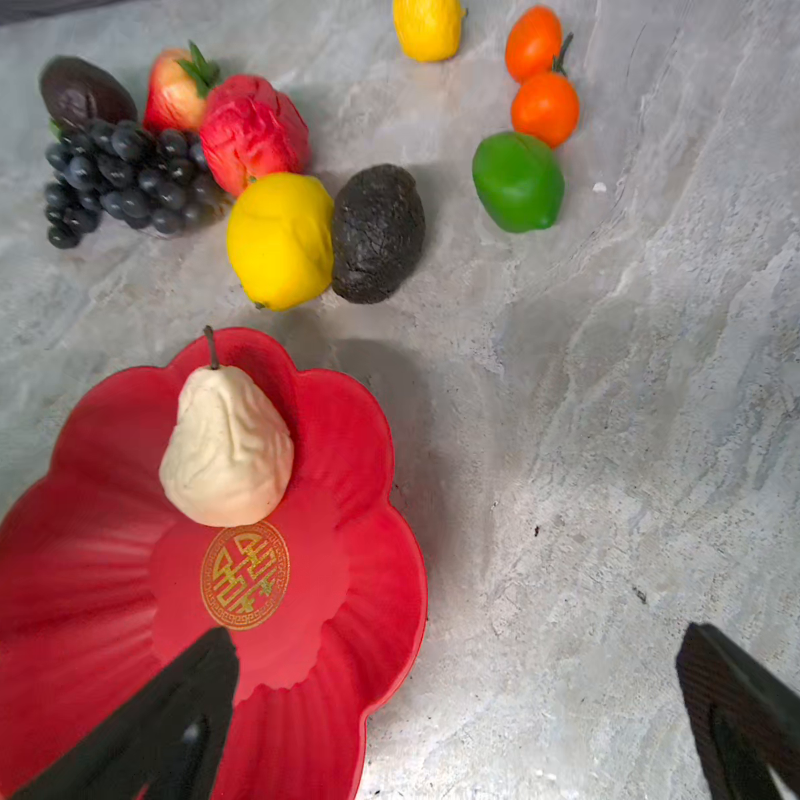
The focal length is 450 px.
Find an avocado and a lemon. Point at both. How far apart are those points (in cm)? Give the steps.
Avocado: at (379, 215), depth ~ 26.2 cm
Lemon: at (281, 218), depth ~ 27.1 cm
Gap across the image ~ 6.1 cm
Depth gap = 27.1 - 26.2 = 0.9 cm
Distance = sqrt(gap across the image**2 + depth gap**2) = sqrt(6.1**2 + 0.9**2) = 6.2 cm
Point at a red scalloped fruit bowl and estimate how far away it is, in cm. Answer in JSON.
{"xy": [112, 579], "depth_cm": 27.9}
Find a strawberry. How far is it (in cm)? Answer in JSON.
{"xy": [183, 73], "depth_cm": 33.7}
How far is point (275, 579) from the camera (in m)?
0.27
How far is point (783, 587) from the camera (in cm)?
22.3
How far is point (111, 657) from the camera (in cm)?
26.3
